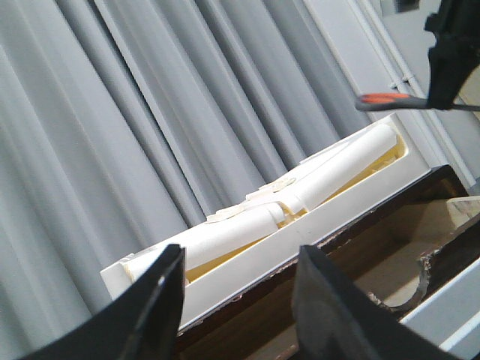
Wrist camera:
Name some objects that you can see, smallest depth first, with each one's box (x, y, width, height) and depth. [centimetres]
white paper roll: [125, 203, 160, 77]; 32.2 cm
white paper roll: [292, 124, 106, 87]; 35.7 cm
brown open box: [176, 166, 304, 194]; 42.7 cm
grey curtain: [0, 0, 369, 359]; 85.2 cm

